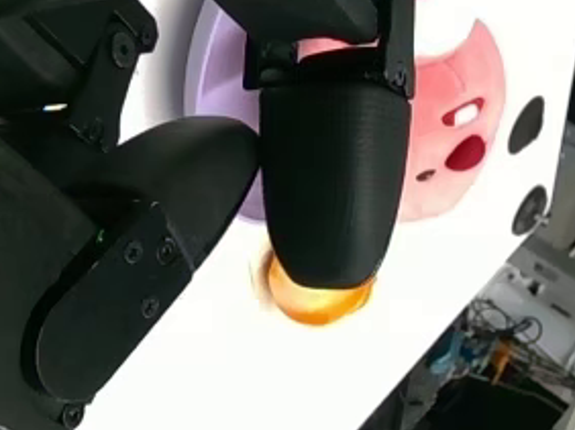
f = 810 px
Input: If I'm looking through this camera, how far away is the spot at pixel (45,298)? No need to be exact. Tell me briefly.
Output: That's 9 centimetres.
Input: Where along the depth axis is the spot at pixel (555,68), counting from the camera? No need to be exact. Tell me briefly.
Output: The depth is 72 centimetres.
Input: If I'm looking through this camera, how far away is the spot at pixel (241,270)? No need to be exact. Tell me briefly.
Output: That's 49 centimetres.
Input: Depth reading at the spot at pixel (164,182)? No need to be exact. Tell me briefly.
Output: Approximately 11 centimetres.
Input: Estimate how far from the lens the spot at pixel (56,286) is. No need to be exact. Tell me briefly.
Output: The depth is 9 centimetres.
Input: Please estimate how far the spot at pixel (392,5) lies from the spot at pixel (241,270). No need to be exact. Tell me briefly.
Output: It comes to 37 centimetres.
